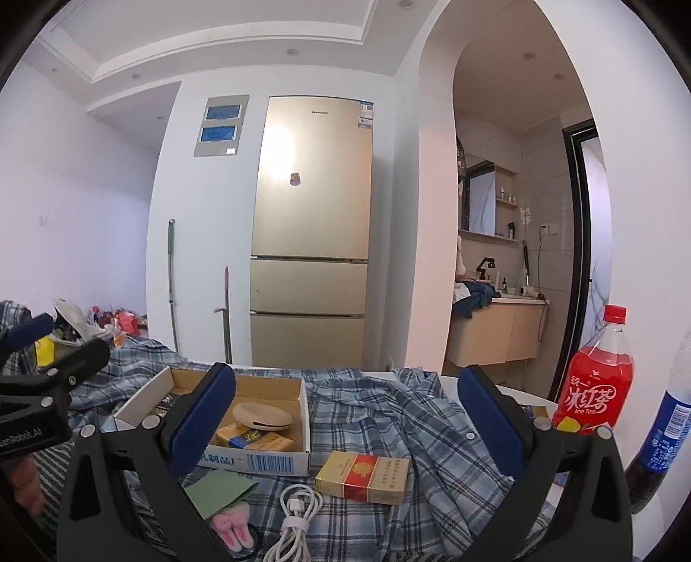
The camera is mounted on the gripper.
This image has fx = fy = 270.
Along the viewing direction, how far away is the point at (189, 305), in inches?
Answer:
It's about 62.2 in away.
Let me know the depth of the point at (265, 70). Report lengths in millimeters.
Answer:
It's about 1444 mm away.
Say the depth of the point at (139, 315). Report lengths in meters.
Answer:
Roughly 2.646 m from the viewpoint.
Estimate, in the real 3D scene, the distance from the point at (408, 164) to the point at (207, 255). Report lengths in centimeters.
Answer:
Around 137.3 cm.
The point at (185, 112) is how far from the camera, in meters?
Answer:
The point at (185, 112) sits about 1.398 m away.
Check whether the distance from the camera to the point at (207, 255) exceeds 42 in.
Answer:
yes
